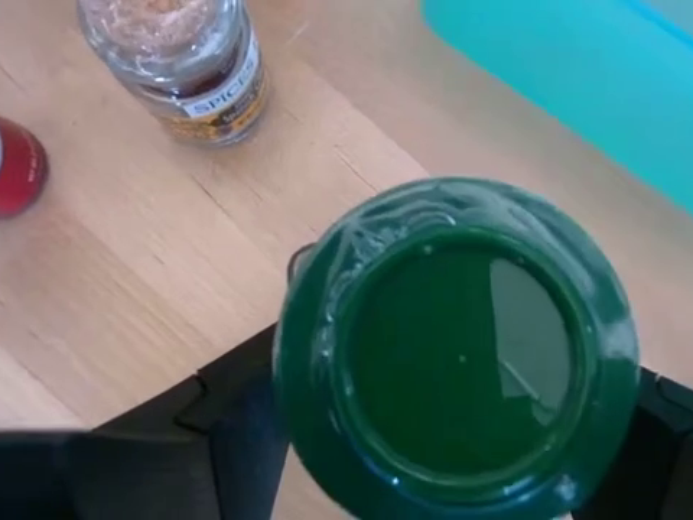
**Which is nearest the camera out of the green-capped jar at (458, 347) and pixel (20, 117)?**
Of the two, the green-capped jar at (458, 347) and pixel (20, 117), the one nearest the camera is the green-capped jar at (458, 347).

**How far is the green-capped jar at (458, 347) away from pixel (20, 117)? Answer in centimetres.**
As the crow flies, the green-capped jar at (458, 347) to pixel (20, 117) is 17.7 cm.

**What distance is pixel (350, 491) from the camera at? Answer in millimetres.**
The distance between the lens and pixel (350, 491) is 63 mm.

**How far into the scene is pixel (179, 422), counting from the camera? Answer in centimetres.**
The depth of pixel (179, 422) is 6.2 cm.

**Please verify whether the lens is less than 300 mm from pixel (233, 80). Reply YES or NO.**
YES

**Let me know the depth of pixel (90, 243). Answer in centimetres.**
The camera is separated from pixel (90, 243) by 16.4 cm.

